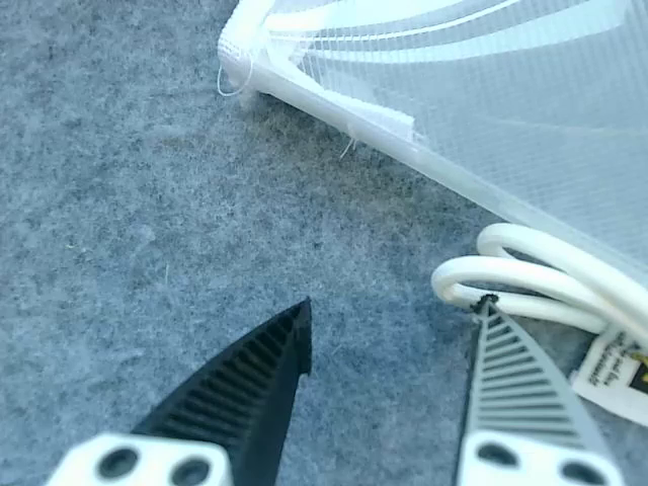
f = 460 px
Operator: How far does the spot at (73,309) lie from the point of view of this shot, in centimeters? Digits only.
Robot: 16
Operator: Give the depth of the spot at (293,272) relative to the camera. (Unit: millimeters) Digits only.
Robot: 142
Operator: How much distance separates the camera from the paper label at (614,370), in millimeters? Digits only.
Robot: 122
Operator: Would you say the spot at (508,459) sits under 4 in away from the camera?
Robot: Yes
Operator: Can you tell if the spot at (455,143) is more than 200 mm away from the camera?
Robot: No
